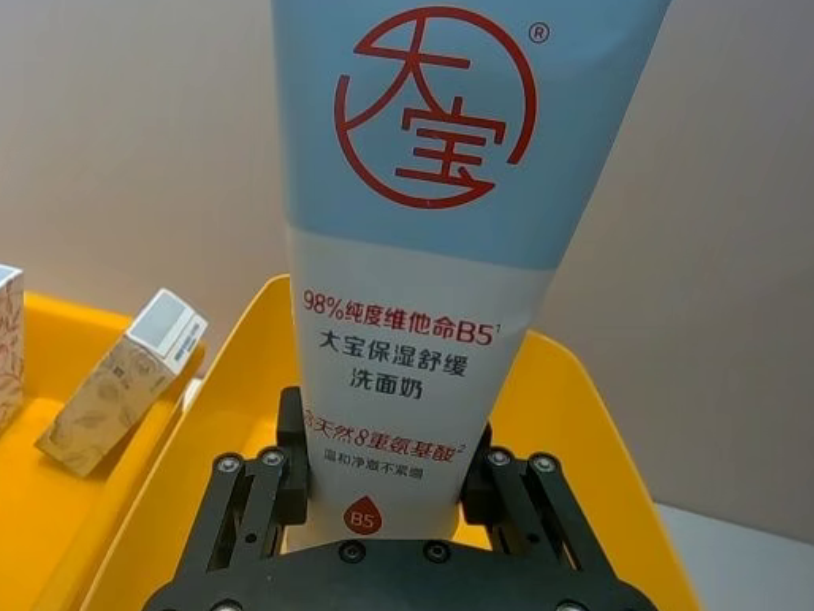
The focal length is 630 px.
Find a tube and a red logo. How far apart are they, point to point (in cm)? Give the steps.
Tube: pixel (461, 48), depth ≈ 8.6 cm
Red logo: pixel (455, 176), depth ≈ 9.8 cm
Difference in the image plane ≈ 1.6 cm
Depth difference = 9.8 - 8.6 = 1.2 cm
Distance = √(difference in the image plane² + depth difference²) = √(1.6² + 1.2²) = 2.0 cm
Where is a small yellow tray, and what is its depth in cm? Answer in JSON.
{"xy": [26, 531], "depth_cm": 32.0}
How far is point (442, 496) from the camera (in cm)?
14.7
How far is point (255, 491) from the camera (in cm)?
14.2
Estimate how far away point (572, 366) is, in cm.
38.6
